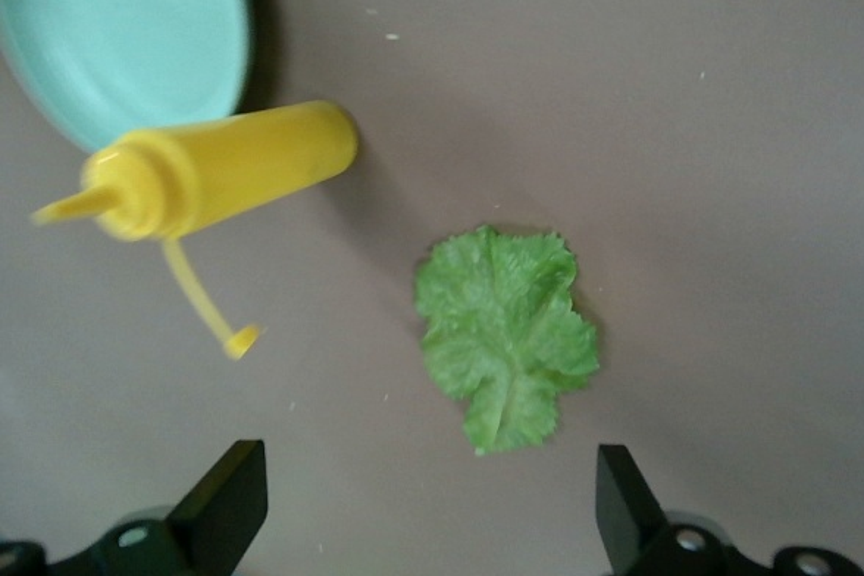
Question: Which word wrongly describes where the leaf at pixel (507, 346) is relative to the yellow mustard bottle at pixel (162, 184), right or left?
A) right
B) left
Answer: B)

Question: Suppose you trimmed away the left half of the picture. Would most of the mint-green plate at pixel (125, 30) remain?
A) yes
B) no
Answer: B)

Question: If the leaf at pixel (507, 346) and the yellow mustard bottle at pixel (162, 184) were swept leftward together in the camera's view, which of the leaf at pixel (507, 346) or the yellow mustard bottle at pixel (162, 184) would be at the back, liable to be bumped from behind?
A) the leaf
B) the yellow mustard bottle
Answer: A)

